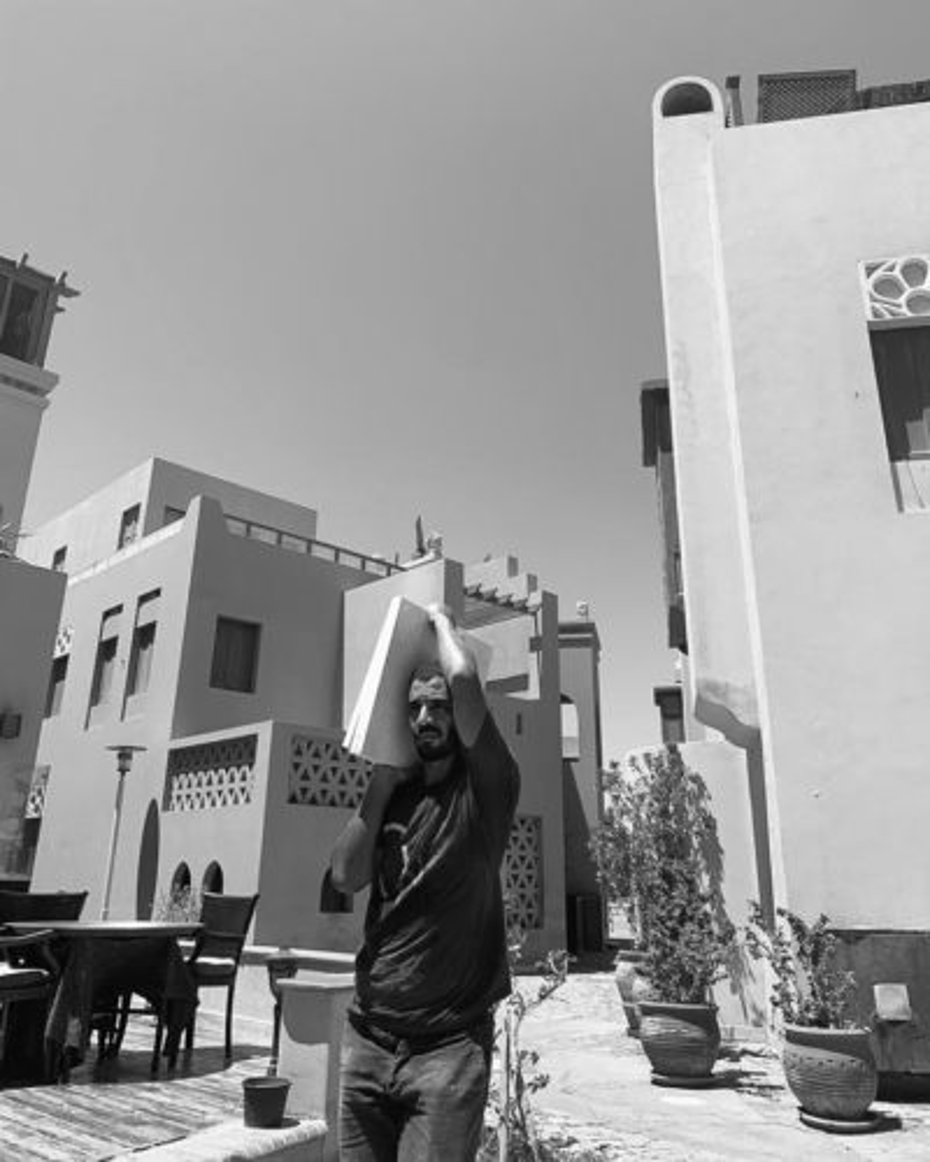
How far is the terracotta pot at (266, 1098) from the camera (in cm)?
339.5
